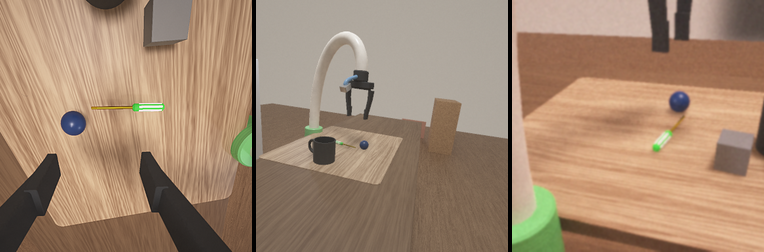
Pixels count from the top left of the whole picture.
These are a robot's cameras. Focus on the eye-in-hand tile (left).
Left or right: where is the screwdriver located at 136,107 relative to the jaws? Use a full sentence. To grasp the screwdriver located at 136,107, the jaws have to slide right.
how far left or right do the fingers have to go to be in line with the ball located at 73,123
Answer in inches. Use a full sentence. In the left-right direction, the ball located at 73,123 is displaced from the claw by 1.7 in left.
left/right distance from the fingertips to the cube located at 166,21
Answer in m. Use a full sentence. Lining my fingers up with the cube located at 166,21 takes a sideways move of 0.075 m right.
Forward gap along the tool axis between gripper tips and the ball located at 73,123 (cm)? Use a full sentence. The gripper's remaining advance to be level with the ball located at 73,123 is 9.5 cm.
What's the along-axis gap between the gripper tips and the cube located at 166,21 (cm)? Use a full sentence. Counting only the direction the gripper points, the cube located at 166,21 is ahead of the jaw tips by 9.5 cm.
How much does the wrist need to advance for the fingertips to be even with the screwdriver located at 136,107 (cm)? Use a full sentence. The remaining forward travel before the fingers are even with the screwdriver located at 136,107 is 12.1 cm.
